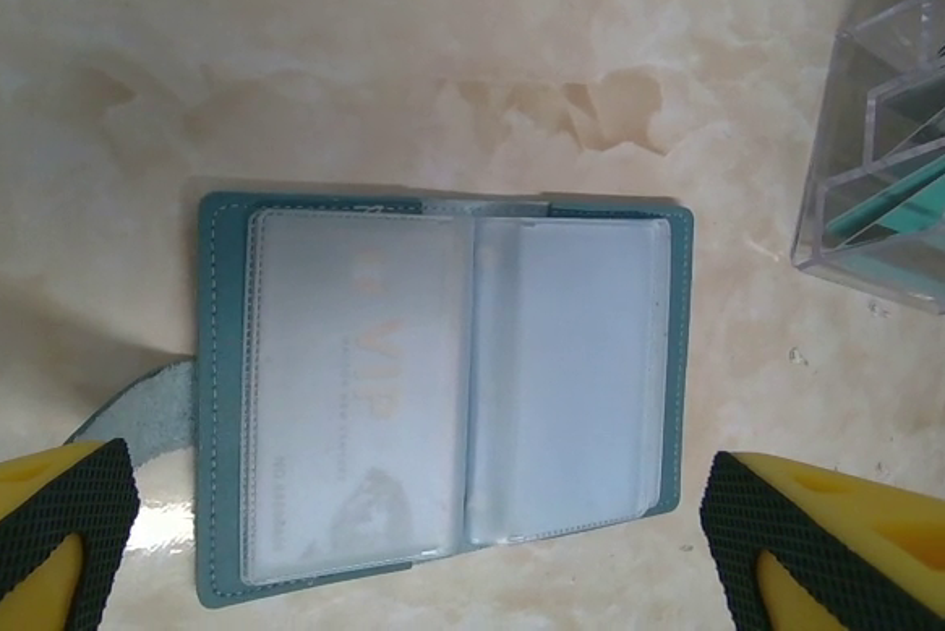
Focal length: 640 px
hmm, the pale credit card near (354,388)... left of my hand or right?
left
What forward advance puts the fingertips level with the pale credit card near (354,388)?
0.062 m
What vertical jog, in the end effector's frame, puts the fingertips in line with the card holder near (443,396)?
down by 0.042 m
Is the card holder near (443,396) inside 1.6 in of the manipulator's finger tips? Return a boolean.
false
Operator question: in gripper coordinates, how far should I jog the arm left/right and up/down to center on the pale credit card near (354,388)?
left by 0.017 m; down by 0.032 m
